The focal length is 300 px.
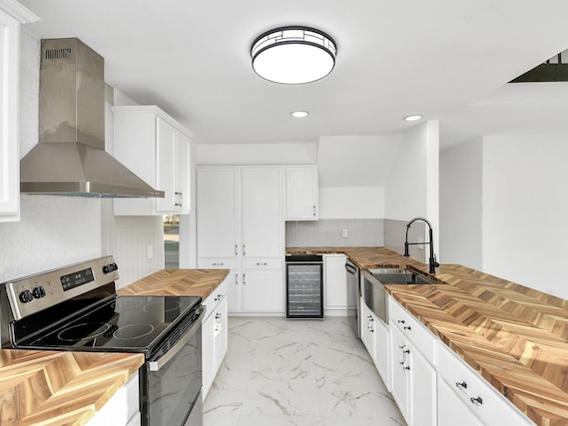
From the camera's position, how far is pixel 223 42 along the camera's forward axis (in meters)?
1.55

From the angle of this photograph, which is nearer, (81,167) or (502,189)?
(81,167)

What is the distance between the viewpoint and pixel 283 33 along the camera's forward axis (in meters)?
1.42

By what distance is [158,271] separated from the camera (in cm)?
282

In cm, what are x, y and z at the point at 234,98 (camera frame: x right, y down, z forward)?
(-40, -91, 238)

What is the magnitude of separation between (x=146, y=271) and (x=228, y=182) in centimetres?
175

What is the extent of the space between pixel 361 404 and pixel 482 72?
2.47m

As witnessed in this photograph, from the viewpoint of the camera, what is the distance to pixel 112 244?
6.85ft

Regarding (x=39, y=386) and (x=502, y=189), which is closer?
(x=39, y=386)

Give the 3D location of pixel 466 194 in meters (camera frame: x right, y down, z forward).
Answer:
(2.36, -0.25, 3.93)

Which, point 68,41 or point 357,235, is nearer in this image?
point 68,41

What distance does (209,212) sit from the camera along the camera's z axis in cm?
406

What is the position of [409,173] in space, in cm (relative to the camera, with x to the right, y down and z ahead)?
(145, -46, 351)

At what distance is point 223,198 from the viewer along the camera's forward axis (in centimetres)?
405

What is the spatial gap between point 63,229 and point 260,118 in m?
1.92

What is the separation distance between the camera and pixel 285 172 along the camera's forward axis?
4059 millimetres

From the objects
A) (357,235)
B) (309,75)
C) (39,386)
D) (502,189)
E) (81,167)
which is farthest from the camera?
(357,235)

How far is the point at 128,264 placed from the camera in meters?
2.33

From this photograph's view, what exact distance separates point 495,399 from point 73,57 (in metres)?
2.31

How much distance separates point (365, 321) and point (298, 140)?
7.65ft

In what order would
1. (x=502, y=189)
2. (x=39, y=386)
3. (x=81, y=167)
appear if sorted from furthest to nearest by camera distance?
(x=502, y=189), (x=81, y=167), (x=39, y=386)

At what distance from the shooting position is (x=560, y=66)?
2.44 m

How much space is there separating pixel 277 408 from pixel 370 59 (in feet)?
8.06
